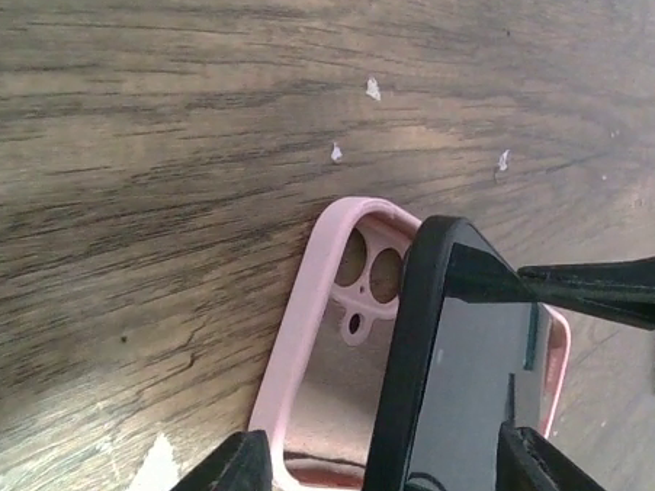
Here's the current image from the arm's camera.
**Work out whether the pink phone case at (321, 390) or pixel (154, 343) is the more distant one.**
the pink phone case at (321, 390)

**Work out whether pixel (159, 205) or pixel (468, 198) is the more distant one.**
pixel (468, 198)

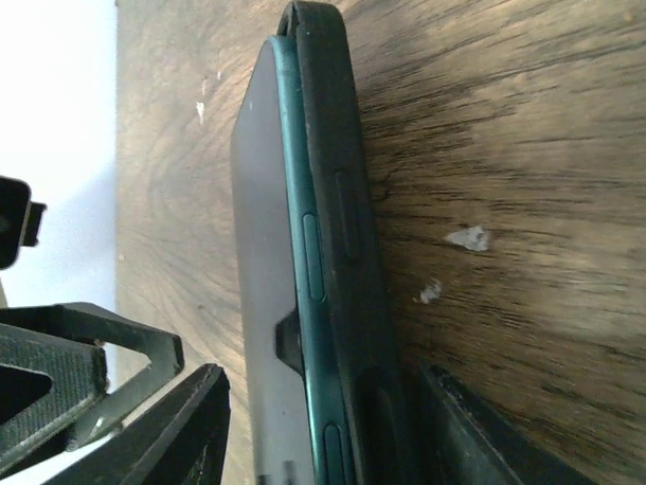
**Work out whether the case at (344, 199) or pixel (20, 123) is the more distant one.**
pixel (20, 123)

**Work out whether pixel (417, 82) or pixel (563, 395) is the more distant one.**
pixel (417, 82)

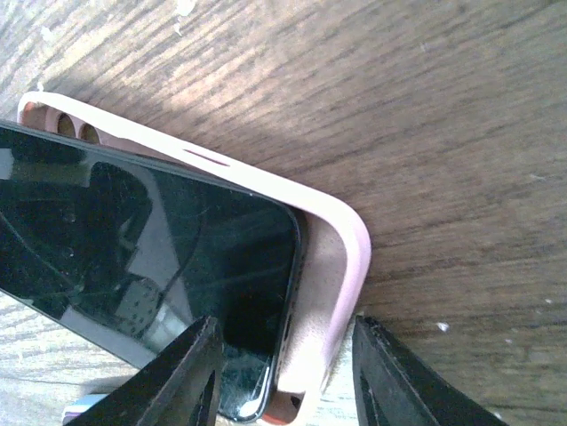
**Work out whether pixel (83, 342) or pixel (193, 268) is the more distant one.**
pixel (83, 342)

